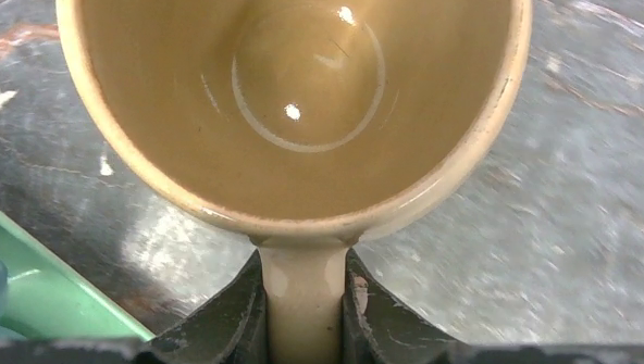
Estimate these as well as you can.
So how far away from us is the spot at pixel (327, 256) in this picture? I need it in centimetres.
From the lens, the spot at pixel (327, 256) is about 10.4 cm away.
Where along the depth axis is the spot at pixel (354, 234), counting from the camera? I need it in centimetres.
From the viewpoint of this photo, the spot at pixel (354, 234) is 8.9 cm away.
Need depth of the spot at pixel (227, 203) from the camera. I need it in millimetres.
From the viewpoint of this photo, the spot at pixel (227, 203) is 89 mm away.
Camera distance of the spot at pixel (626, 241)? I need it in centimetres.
The depth of the spot at pixel (626, 241) is 19.0 cm.
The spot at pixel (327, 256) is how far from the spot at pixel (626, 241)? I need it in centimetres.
The Euclidean distance from the spot at pixel (626, 241) to the spot at pixel (327, 256) measures 14.8 cm.
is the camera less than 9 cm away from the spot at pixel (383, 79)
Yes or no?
no
